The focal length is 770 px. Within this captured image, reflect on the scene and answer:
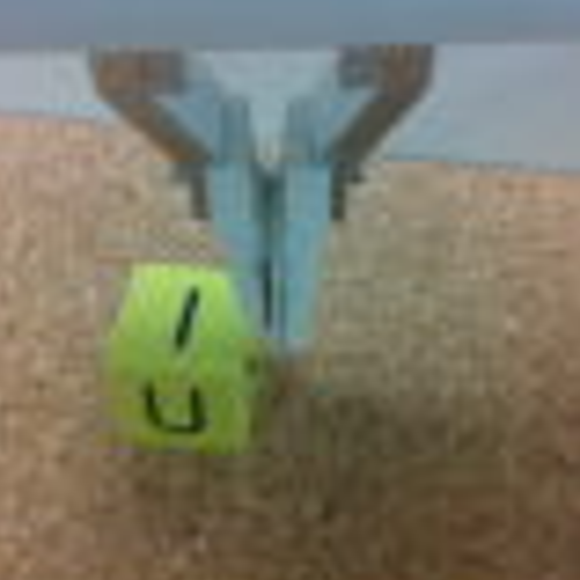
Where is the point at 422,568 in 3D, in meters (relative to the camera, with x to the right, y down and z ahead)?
(0.033, 0.069, 0.191)

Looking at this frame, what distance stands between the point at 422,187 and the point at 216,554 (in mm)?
156

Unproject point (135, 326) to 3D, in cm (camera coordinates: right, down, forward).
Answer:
(-3.9, 0.9, 19.6)

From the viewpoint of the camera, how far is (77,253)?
0.261 meters

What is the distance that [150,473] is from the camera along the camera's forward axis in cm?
20.7

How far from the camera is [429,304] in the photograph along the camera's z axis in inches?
9.78

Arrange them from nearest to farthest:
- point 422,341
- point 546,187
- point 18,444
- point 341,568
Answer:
1. point 341,568
2. point 18,444
3. point 422,341
4. point 546,187

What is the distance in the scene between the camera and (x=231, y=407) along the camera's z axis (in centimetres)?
19.7

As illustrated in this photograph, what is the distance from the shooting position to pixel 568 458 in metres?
0.212

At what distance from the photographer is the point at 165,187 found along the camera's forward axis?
0.284 m

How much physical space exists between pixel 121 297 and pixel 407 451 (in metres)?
0.103

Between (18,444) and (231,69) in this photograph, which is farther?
(231,69)

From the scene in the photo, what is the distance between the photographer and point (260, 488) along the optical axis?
0.671 feet

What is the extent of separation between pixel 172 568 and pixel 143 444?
3.7 centimetres

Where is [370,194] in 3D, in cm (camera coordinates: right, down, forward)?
(3.0, -3.5, 28.3)

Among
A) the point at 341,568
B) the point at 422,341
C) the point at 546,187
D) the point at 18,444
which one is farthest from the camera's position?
the point at 546,187

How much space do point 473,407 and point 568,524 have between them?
0.131 feet

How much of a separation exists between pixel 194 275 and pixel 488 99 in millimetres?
144

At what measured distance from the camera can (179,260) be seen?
25.9 centimetres

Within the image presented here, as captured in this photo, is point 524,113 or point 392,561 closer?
point 392,561

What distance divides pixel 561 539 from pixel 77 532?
0.122 m

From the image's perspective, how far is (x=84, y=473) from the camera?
20.7 cm

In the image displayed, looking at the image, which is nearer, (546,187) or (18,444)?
(18,444)
